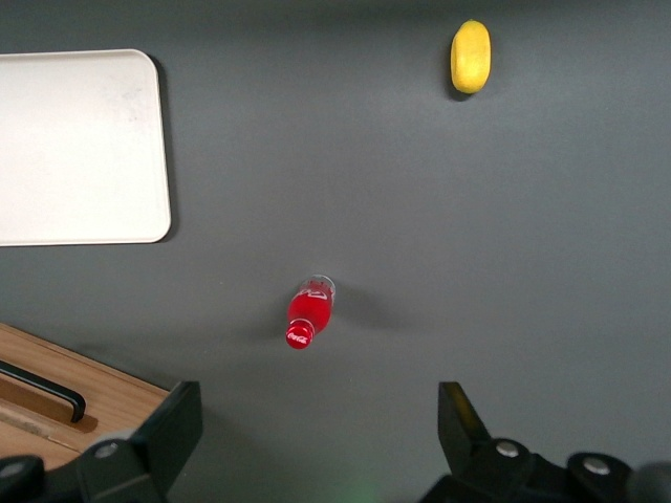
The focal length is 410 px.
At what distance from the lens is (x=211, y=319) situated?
0.622m

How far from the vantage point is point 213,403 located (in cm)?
64.4

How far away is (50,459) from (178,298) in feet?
0.806

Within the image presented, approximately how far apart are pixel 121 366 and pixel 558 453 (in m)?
0.713

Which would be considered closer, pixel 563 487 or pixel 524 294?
pixel 563 487

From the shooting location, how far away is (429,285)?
1.979 ft

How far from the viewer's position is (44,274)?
2.026 ft

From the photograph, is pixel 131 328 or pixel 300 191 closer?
pixel 300 191

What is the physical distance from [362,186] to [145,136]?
321 mm

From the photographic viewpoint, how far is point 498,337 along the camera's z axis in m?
0.613

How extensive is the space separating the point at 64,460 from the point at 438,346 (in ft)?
1.653

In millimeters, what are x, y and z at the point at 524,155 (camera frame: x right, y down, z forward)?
(262, -137, 570)

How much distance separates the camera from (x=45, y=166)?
1.938ft

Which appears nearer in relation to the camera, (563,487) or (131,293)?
(563,487)

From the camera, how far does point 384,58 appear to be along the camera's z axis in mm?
553

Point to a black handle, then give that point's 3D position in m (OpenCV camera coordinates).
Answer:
(44, 381), at (-0.386, 0.170, 0.522)

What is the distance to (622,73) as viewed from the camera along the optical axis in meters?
0.549

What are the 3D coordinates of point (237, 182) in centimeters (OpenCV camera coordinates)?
(-14.9, -10.1, 58.7)
